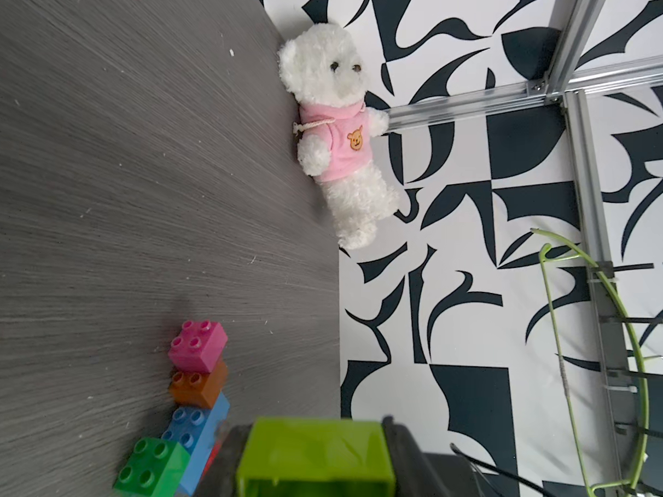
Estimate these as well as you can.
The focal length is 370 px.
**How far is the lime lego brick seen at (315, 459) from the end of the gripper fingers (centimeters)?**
2.0 cm

